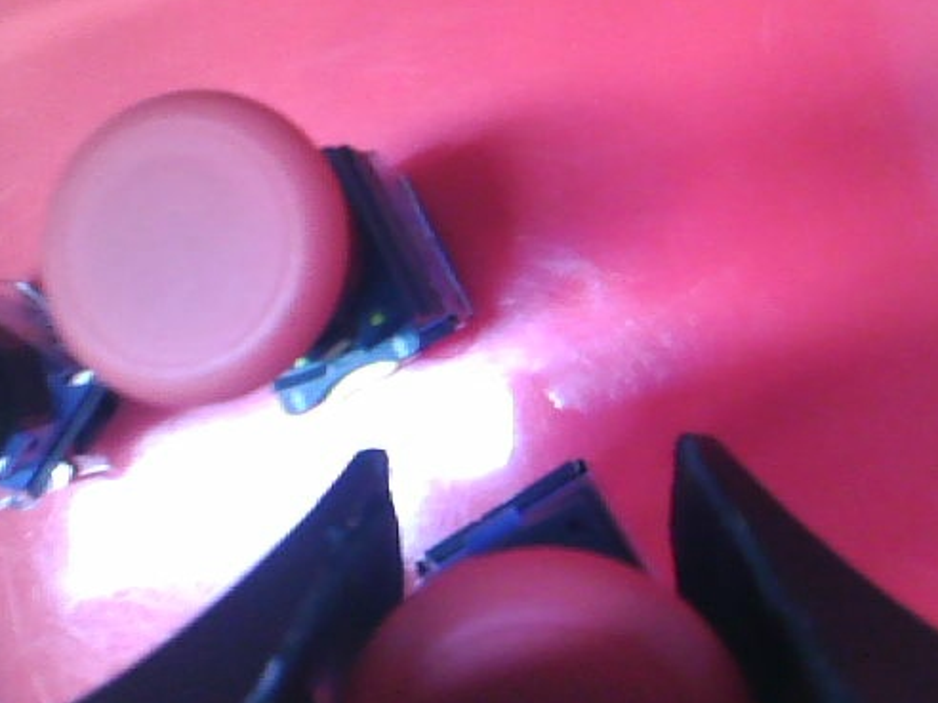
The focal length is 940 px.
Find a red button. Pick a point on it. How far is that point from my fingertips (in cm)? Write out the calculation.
Where the fingertips would meet: at (552, 517), depth: about 11.7 cm
Red button: at (534, 646), depth: about 8.1 cm
Ahead = object depth - fingertip depth = 8.1 - 11.7 = -3.6 cm
Right of the fingertips: about -0.2 cm
Down from the fingertips: about 0.1 cm
Straight-line distance = sqrt(ahead^2 + right^2 + down^2) = sqrt((-3.6)^2 + (-0.2)^2 + 0.1^2) = 3.6 cm
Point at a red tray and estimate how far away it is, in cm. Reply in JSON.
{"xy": [782, 111], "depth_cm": 17.7}
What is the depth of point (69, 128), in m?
0.195
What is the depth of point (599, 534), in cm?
13.0
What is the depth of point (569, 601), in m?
0.083
